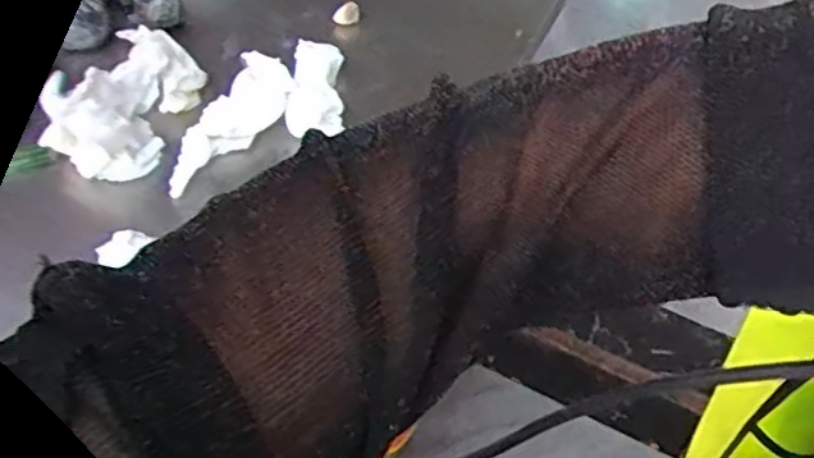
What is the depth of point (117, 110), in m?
0.75
